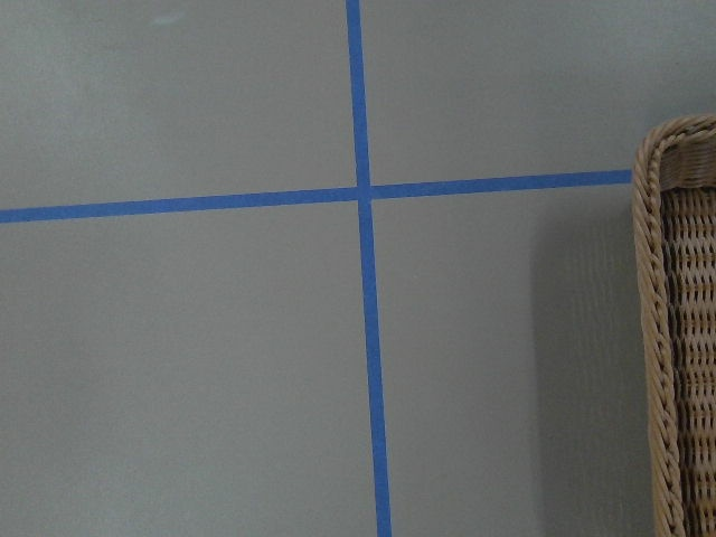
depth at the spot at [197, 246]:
39 centimetres
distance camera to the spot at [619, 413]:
37 centimetres
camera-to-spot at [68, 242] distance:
39 centimetres
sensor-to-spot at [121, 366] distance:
38 centimetres
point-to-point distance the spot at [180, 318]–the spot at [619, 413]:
32 centimetres
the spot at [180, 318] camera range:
38 centimetres
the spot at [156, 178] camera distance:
39 centimetres
